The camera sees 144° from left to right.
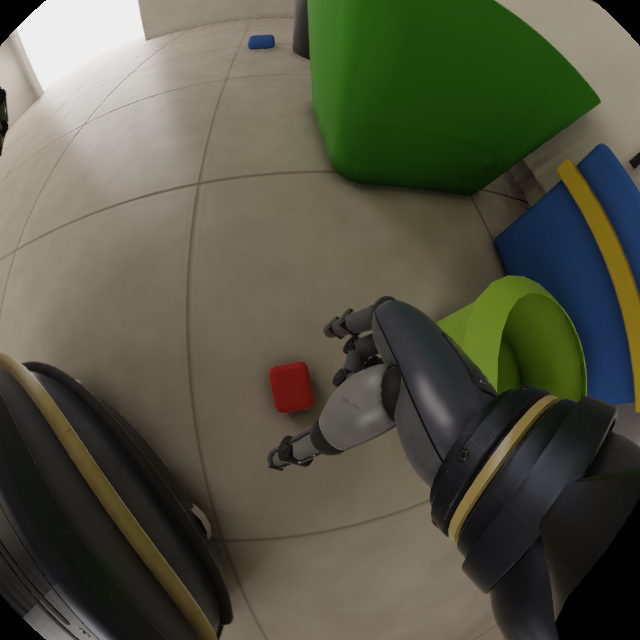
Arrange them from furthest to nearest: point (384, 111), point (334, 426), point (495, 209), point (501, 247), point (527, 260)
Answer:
point (495, 209) > point (501, 247) > point (527, 260) > point (384, 111) > point (334, 426)

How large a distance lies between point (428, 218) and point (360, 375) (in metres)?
0.445

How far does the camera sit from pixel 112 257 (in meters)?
0.337

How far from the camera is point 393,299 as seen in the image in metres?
0.140

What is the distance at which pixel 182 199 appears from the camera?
38.4cm

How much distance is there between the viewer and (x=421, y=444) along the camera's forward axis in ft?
0.228

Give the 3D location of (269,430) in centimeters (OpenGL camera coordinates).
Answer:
(-6.5, -14.3, -30.3)

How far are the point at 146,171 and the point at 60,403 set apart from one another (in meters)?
0.493

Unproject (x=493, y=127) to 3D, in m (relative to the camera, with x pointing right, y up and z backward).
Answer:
(0.281, 0.312, -0.257)

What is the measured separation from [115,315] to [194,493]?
29.4cm

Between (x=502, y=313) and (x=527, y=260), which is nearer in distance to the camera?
(x=502, y=313)

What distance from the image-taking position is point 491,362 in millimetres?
197

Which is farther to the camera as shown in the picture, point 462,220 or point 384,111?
point 462,220

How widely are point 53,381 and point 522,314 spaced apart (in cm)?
66.5

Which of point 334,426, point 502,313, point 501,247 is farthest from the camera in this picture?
point 501,247

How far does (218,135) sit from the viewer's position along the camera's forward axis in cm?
44.6

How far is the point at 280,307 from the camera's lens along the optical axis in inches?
13.81

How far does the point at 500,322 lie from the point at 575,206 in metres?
0.293

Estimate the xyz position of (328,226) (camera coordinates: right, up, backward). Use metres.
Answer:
(0.014, 0.154, -0.399)

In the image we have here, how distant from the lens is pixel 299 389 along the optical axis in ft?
0.965

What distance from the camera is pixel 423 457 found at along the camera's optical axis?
0.222 ft

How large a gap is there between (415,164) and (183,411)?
21.42 inches

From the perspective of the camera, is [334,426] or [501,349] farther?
[501,349]
